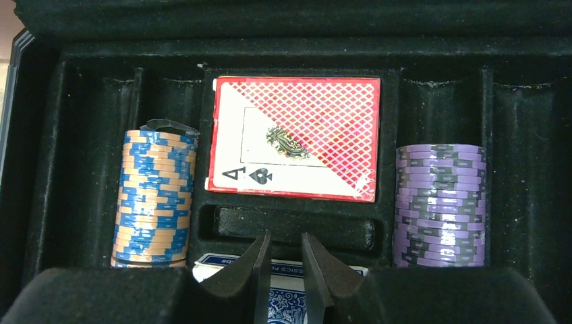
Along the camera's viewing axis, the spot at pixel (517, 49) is 5.2 inches out.
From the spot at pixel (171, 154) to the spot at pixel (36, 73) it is 3.9 inches.
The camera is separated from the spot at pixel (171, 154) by 6.0 inches.
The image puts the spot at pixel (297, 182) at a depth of 6.1 inches.
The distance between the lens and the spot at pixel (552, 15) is 4.8 inches.
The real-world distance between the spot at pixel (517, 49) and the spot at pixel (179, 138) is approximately 6.6 inches.
